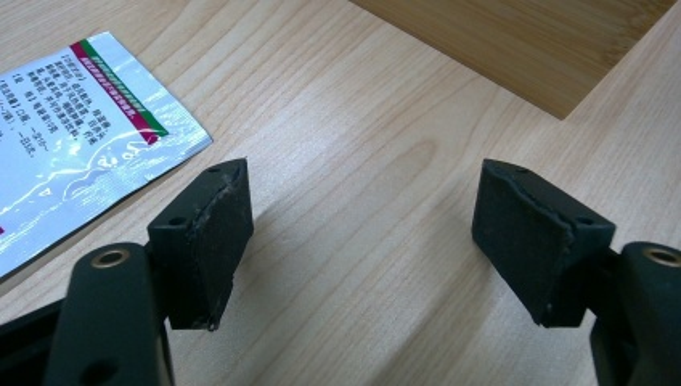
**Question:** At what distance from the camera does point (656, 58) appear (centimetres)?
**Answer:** The depth is 13.6 centimetres.

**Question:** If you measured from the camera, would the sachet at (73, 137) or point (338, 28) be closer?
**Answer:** Looks like the sachet at (73, 137).

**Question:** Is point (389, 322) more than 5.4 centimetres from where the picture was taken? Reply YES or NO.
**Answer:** YES

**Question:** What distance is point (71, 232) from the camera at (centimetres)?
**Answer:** I'd estimate 10.0 centimetres.

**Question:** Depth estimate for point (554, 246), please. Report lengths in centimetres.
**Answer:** Roughly 6.0 centimetres from the viewpoint.

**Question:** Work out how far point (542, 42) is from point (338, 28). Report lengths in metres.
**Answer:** Straight line: 0.074 metres.

